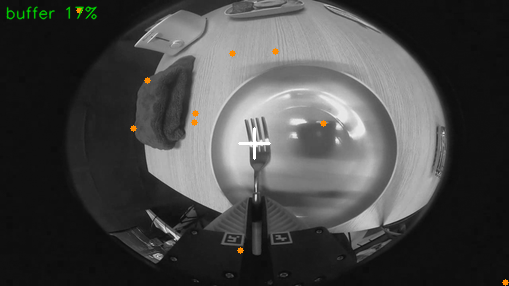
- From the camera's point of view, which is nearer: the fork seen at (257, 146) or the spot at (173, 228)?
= fork seen at (257, 146)
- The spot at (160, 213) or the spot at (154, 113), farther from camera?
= spot at (160, 213)
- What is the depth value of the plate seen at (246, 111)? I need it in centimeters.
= 13.9
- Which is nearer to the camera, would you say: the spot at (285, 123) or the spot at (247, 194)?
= spot at (285, 123)
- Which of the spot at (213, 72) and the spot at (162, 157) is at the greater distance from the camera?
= spot at (162, 157)
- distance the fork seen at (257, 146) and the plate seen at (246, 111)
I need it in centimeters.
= 4.7
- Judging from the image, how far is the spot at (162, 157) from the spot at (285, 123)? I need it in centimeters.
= 27.1
